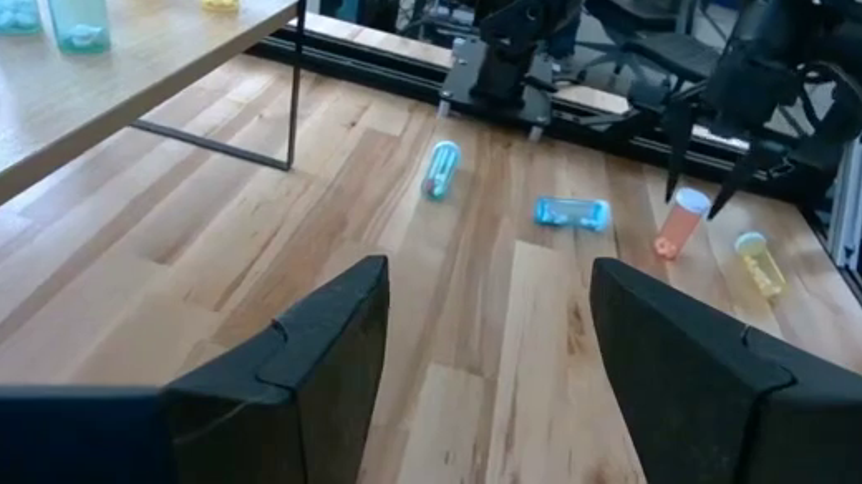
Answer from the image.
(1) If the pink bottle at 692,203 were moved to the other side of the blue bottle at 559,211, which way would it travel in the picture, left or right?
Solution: left
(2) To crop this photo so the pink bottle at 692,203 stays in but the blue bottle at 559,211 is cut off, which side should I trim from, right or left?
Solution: left
